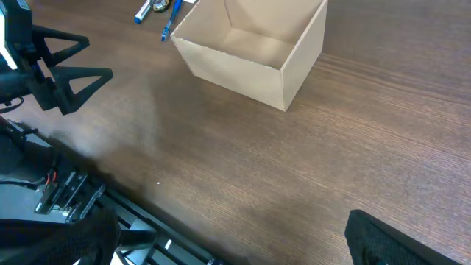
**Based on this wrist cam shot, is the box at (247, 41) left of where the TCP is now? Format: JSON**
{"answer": false}

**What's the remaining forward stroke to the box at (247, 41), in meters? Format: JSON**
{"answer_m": 0.420}

